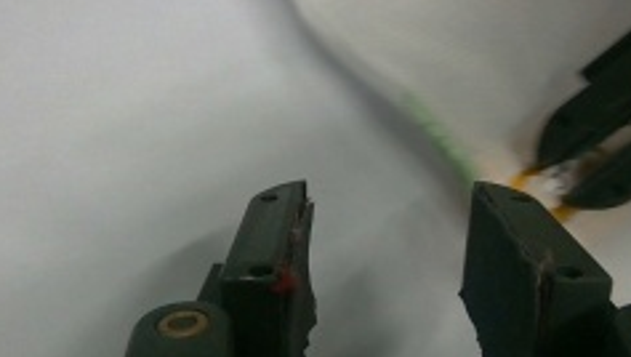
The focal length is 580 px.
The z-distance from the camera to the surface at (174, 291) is 0.124 metres.
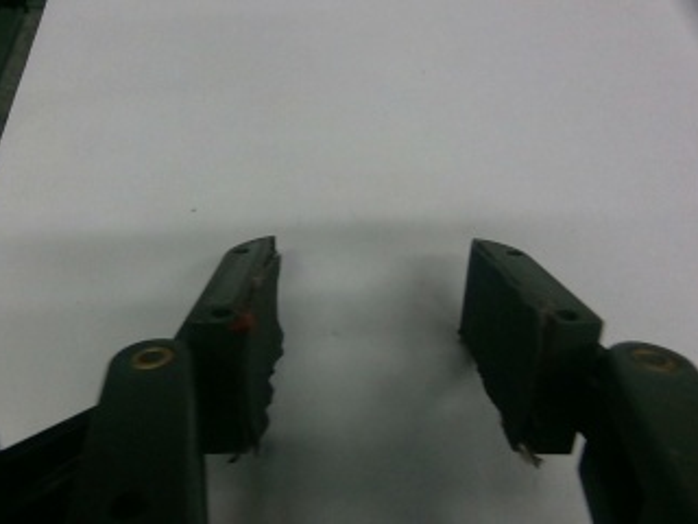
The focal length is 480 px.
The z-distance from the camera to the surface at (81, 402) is 0.102 metres.
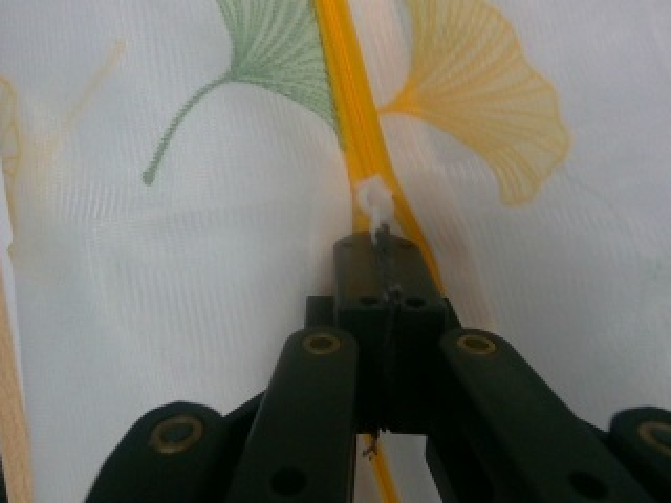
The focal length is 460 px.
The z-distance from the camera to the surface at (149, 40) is 0.116 metres.
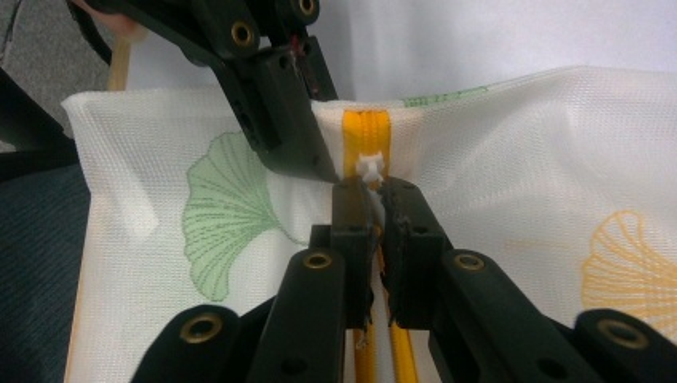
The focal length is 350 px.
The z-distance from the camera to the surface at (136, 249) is 0.114 metres.
